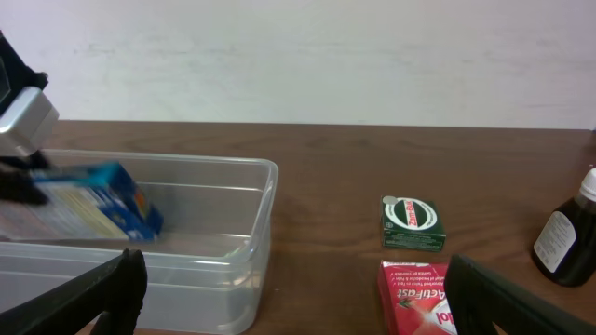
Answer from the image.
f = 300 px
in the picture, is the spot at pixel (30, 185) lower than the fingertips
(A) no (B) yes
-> A
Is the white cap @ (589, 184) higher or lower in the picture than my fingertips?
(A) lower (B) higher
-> B
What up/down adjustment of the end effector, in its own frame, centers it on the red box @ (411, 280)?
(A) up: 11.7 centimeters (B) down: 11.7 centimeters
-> B
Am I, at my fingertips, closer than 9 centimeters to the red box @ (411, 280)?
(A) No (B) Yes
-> A
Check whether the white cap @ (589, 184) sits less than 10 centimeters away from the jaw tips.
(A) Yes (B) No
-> B
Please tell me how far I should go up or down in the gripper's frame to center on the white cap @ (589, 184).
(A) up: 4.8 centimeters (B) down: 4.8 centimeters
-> B
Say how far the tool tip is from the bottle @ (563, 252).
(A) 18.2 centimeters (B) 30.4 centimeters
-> B
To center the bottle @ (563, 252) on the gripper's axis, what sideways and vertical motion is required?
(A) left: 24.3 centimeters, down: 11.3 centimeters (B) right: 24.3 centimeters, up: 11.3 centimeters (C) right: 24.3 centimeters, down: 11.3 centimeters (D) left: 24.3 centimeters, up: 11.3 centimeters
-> C
